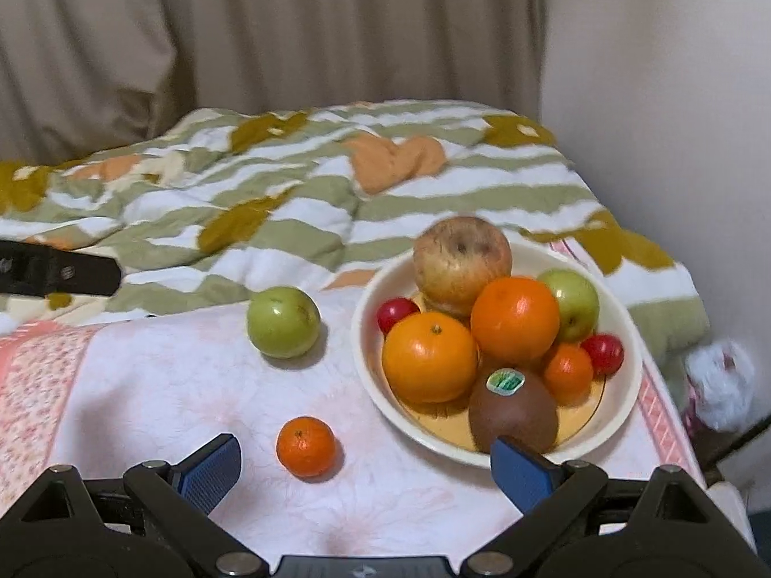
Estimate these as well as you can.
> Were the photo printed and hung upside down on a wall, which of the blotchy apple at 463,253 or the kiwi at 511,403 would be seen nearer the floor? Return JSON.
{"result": "the blotchy apple"}
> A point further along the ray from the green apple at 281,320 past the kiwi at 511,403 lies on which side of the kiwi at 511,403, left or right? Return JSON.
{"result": "right"}
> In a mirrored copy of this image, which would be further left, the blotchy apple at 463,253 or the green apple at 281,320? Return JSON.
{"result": "the blotchy apple"}
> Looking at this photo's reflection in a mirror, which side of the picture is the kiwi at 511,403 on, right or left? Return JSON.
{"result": "left"}
